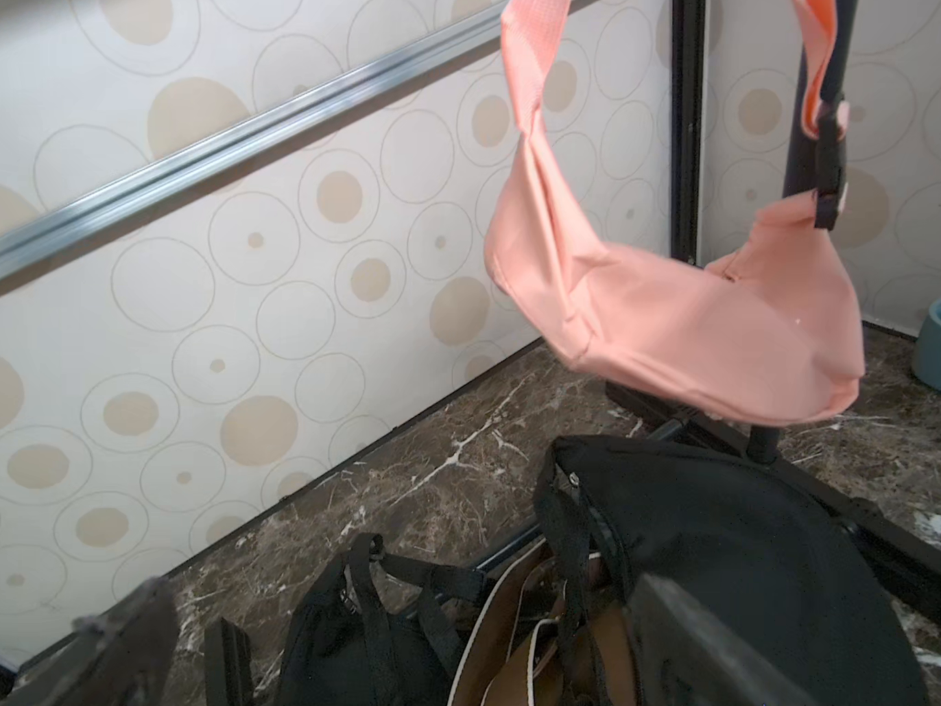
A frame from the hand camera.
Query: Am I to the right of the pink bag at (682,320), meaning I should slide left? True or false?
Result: false
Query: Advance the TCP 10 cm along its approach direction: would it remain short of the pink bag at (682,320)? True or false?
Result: true
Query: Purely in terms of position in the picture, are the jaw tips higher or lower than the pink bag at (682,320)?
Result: lower
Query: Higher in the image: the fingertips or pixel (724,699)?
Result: the fingertips
